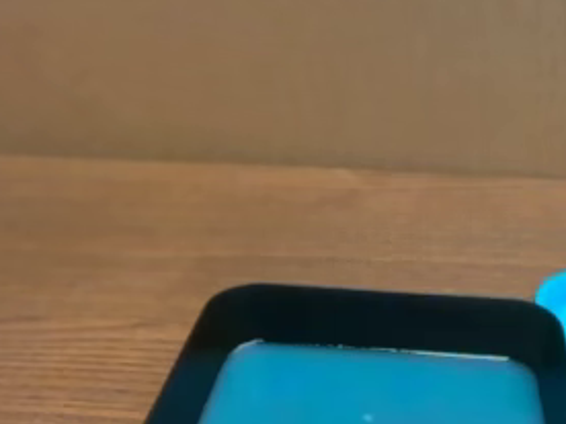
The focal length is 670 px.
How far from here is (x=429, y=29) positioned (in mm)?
553

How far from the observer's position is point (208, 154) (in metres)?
0.644

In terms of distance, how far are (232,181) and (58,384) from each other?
269 millimetres

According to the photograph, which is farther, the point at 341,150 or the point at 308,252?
the point at 341,150

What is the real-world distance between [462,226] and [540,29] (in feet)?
0.590

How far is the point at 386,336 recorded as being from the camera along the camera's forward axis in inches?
14.33

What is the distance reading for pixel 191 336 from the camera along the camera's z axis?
1.093 feet

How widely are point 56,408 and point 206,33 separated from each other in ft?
1.150

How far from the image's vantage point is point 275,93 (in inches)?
23.80

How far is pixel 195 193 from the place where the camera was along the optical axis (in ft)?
1.909

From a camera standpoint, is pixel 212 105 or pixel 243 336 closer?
pixel 243 336

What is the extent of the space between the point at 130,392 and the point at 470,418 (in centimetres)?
17.8

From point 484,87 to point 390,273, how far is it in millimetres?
213

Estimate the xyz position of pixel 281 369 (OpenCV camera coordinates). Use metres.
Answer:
(0.000, 0.085, 0.361)

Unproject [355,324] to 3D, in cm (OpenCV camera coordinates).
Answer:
(4.1, 6.2, 36.5)

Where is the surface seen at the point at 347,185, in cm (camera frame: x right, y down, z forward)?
(5.8, -2.3, 58.2)

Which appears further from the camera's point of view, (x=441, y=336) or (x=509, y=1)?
(x=509, y=1)

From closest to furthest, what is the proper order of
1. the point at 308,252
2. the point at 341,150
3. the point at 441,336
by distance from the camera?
the point at 441,336
the point at 308,252
the point at 341,150

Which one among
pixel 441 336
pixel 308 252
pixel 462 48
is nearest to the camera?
pixel 441 336

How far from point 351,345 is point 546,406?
0.366ft

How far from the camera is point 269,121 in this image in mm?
617

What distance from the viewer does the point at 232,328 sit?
0.372 m

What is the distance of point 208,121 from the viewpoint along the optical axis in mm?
629
